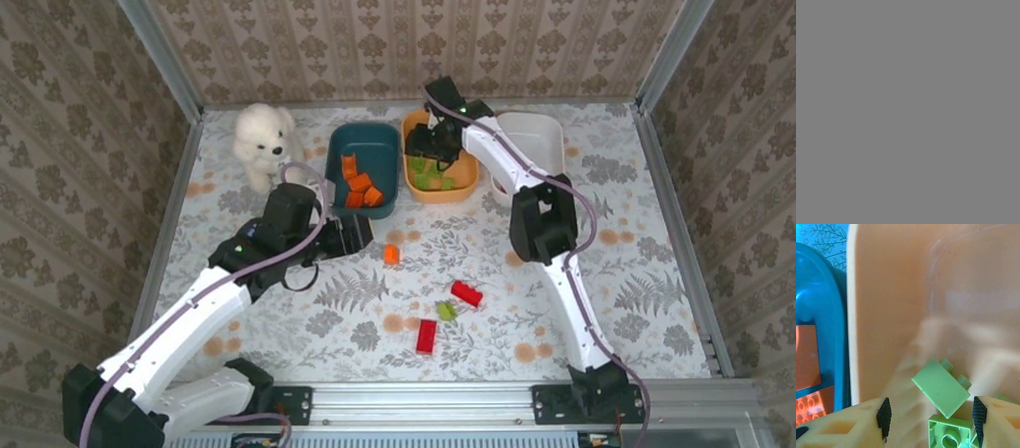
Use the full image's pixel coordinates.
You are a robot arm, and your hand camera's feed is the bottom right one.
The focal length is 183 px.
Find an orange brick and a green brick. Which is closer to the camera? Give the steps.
Orange brick: pixel (798, 364), depth ~ 17.5 cm
Green brick: pixel (949, 436), depth ~ 12.9 cm
Comparison: 12.9 < 17.5
Answer: green brick
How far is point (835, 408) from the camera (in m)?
0.096
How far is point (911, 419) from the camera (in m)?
0.128
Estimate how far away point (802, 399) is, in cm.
17.8
